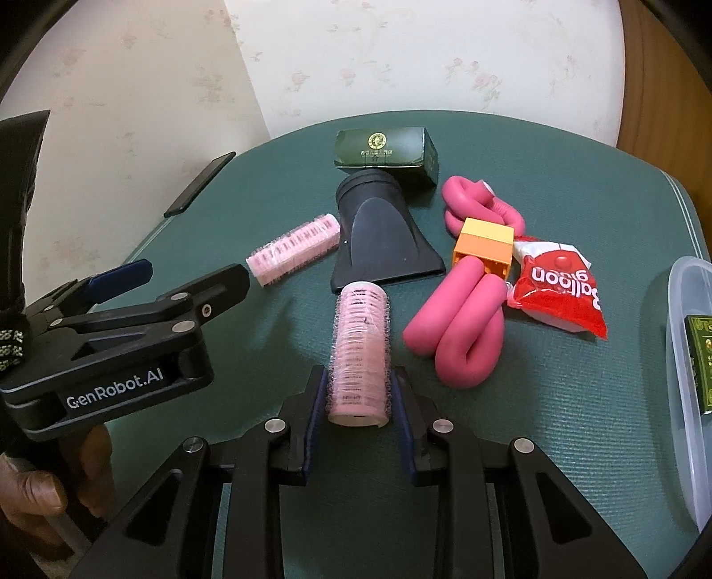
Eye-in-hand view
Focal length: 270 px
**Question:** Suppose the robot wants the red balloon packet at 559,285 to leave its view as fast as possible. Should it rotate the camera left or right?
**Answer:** left

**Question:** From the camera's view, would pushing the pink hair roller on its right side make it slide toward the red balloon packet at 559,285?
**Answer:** no

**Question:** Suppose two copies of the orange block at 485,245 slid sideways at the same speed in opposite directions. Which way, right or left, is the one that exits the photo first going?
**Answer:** right

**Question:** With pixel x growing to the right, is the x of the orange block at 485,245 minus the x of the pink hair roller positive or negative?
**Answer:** positive

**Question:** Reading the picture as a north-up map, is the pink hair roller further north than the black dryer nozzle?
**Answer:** no

